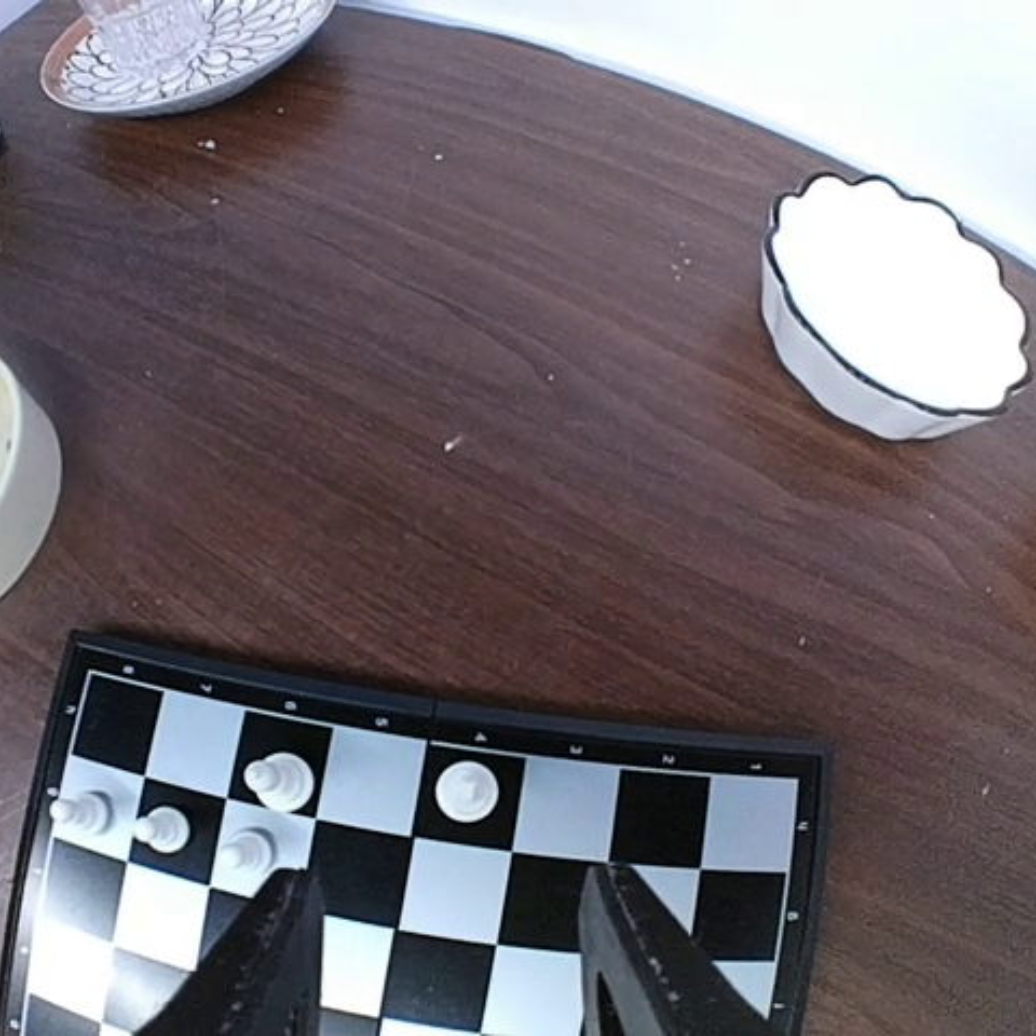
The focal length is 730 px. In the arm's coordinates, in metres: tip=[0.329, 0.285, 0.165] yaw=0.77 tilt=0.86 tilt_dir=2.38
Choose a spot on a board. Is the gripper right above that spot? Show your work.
Board: pixel (452, 927)
Going straight down, the gripper lands at: (473, 866)
Offset right in the image: about -0.007 m
Offset up in the image: about -0.021 m
Image right, in the arm's axes = (cos(yaw), sin(yaw)) = (cos(0.77), sin(0.77)) = (0.718, 0.696)
Image up, in the arm's axes = (-sin(yaw), cos(yaw)) = (-0.696, 0.718)
Move = offset right * image right + offset up * image up = -0.007 * (0.718, 0.696) + (-0.021) * (-0.696, 0.718) = (0.010, -0.020) m
New position = tip + move = (0.329, 0.285) + (0.010, -0.020) = (0.339, 0.265) m
Distance to move = sqrt(0.010^2 + (-0.020)^2) = 0.022 m
Lined up (within 0.02 m)? 0.022 >= 0.02, so no
